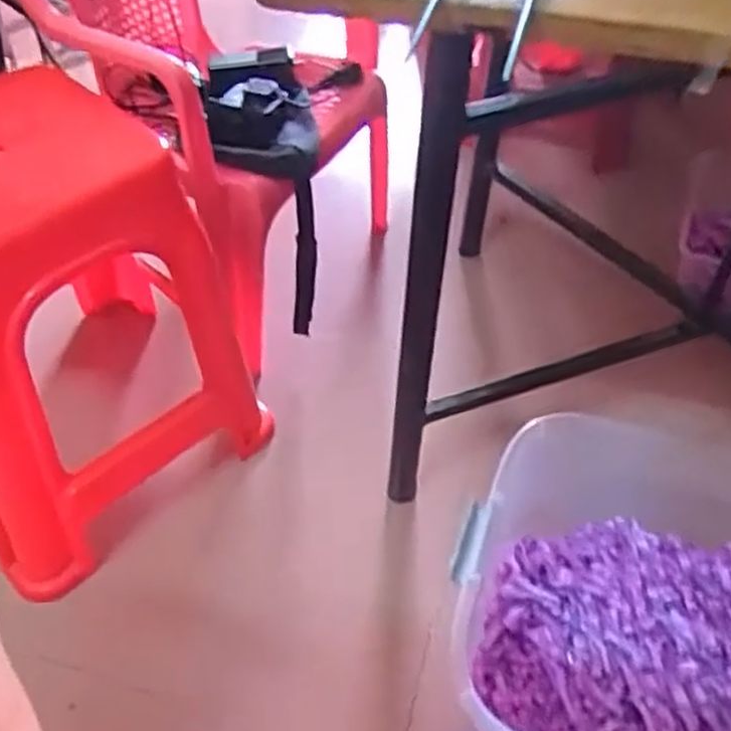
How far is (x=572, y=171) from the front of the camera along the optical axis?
1.545 metres

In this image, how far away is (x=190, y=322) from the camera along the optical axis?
0.879m

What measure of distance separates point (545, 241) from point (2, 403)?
3.001 ft

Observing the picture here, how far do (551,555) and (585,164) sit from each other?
34.82 inches

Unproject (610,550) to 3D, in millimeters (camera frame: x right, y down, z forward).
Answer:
(263, 199, 888)

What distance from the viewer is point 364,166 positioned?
122.9cm

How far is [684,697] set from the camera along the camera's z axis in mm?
806

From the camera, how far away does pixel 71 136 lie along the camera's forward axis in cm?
78.9

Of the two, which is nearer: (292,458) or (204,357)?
(204,357)

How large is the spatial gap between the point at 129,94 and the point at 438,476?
2.295 feet

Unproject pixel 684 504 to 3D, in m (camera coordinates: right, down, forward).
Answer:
(0.442, 0.192, 1.153)

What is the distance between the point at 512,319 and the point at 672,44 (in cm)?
98.8

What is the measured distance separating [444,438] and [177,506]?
0.393m

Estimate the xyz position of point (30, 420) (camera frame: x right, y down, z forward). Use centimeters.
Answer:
(-35.7, 5.8, 81.5)

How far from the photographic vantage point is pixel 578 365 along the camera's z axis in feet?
3.323

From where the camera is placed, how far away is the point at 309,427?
1135 mm

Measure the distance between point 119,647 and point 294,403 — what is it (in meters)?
0.397

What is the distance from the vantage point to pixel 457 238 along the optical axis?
1.367m

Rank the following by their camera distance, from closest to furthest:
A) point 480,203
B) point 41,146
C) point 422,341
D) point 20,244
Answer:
point 20,244 → point 41,146 → point 422,341 → point 480,203

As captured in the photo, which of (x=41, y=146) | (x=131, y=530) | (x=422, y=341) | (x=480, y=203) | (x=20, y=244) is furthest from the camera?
(x=480, y=203)

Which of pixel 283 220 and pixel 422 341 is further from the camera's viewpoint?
pixel 283 220

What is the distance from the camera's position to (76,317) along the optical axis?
47.75 inches

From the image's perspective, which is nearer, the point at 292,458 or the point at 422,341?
the point at 422,341
